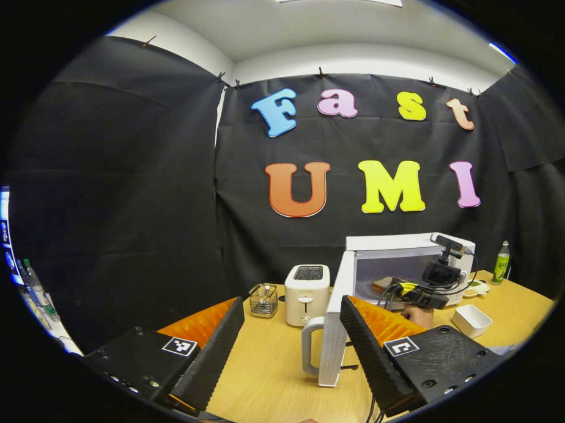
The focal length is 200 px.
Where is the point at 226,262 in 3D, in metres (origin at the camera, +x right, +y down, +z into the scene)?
(-0.286, 0.287, 0.930)

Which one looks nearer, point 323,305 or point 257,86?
point 323,305

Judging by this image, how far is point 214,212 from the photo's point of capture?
35.06 inches

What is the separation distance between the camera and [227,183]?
931mm

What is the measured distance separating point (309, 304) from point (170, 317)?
0.629 meters

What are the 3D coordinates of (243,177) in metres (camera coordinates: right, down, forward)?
(-0.194, -0.186, 0.933)

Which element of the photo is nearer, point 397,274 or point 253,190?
point 397,274

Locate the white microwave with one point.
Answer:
(397,243)

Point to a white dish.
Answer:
[471,320]

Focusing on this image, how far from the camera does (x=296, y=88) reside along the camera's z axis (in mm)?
934

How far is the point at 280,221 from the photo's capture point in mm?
898

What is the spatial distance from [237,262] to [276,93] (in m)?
1.076

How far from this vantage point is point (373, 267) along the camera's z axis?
0.470m

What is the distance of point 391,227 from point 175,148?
1059 millimetres

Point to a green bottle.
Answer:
(501, 262)

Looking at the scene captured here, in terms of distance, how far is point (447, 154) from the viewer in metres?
0.727

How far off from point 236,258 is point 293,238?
309 millimetres

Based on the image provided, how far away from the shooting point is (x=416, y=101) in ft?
2.523

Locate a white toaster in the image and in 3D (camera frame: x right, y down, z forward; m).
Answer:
(307,294), at (0.059, 0.235, 0.445)

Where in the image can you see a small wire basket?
(263,300)

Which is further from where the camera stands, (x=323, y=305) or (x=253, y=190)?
(x=253, y=190)

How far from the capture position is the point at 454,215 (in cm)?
69.7

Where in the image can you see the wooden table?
(269, 372)
